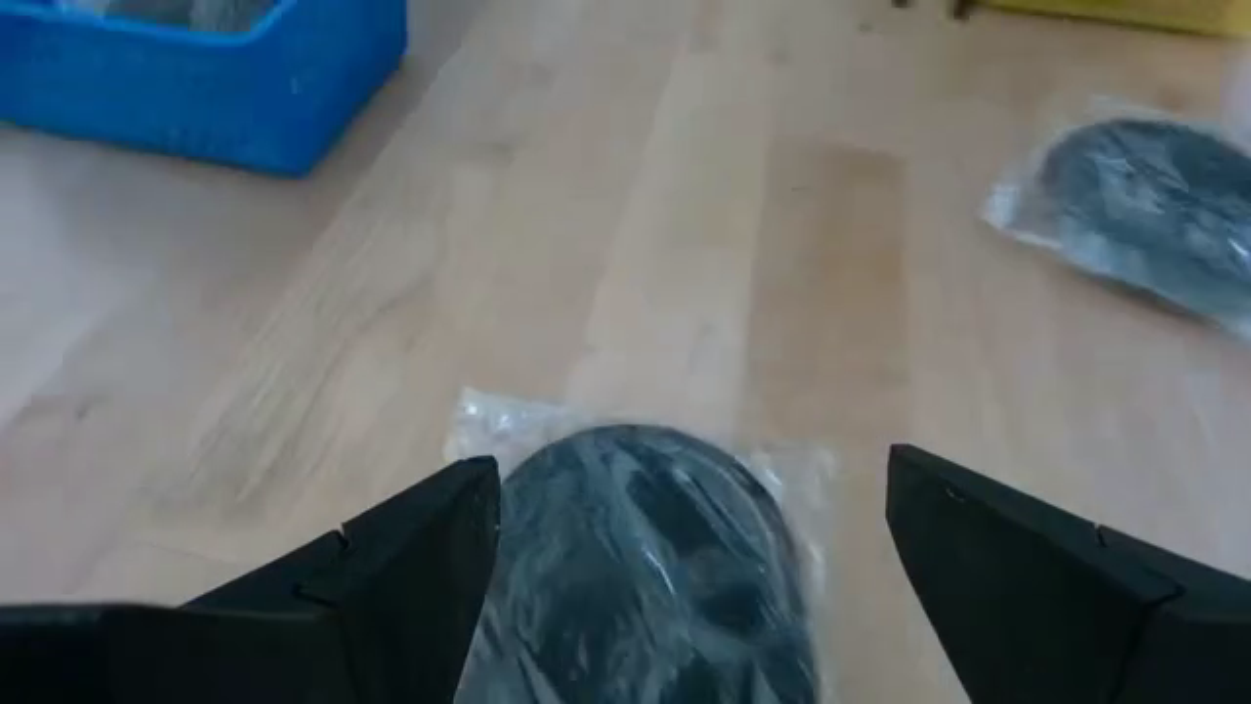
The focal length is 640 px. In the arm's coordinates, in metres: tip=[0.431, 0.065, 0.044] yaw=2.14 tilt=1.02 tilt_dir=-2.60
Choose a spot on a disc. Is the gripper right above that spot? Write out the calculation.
Disc: at (646, 558)
Spot straight below the gripper: (671, 548)
Error right in the picture ≈ -0.005 m
Error up in the picture ≈ -0.003 m
Picture right, in the arm's axes = (cos(yaw), sin(yaw)) = (cos(2.14), sin(2.14)) = (-0.539, 0.842)
Picture up, in the arm's axes = (-sin(yaw), cos(yaw)) = (-0.842, -0.539)
Move = error right · picture right + error up · picture up = -0.005 · (-0.539, 0.842) + (-0.003) · (-0.842, -0.539) = (0.005, -0.003) m
Target = tip + move = (0.431, 0.065) + (0.005, -0.003) = (0.436, 0.062) m
Distance to move = √(0.005² + (-0.003)²) = 0.006 m
Lined up (within 0.02 m)? 0.006 < 0.02, so yes
